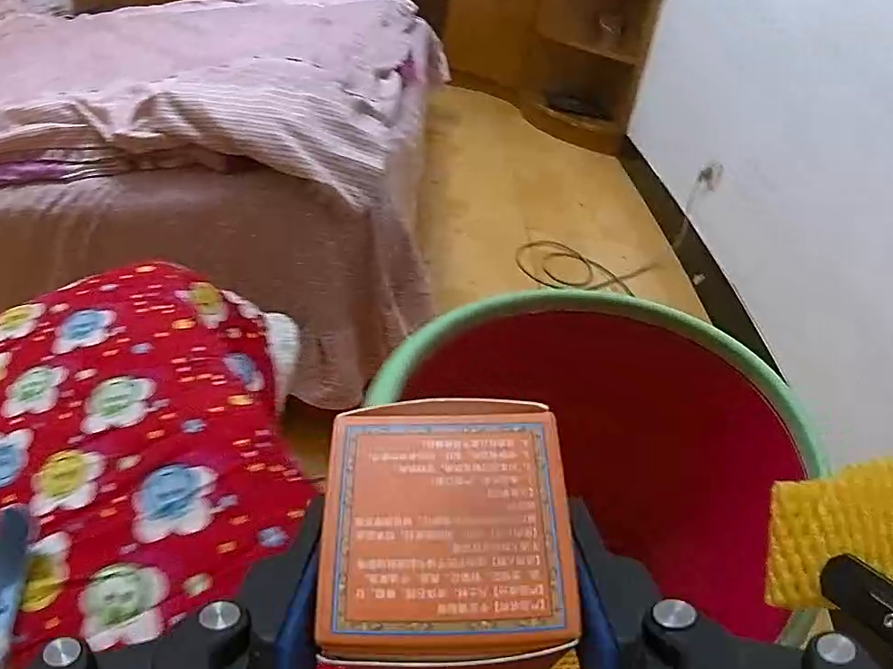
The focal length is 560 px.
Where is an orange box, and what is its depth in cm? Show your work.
Position in the image: (447, 519)
Edge pixels: (321, 543), (573, 543)
Span in the image = 573 − 321 = 252 px
Physical span ≈ 4.3 cm
Depth = focal length × physical span ÷ span in the image = 560 × 4.3 ÷ 252 = 9.6 cm
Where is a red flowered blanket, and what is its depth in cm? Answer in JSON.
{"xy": [144, 401], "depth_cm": 24.8}
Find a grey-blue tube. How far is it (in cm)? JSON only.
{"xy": [0, 583], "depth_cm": 15.6}
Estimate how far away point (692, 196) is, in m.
1.566
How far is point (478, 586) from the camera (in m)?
0.085
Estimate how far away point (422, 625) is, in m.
0.081
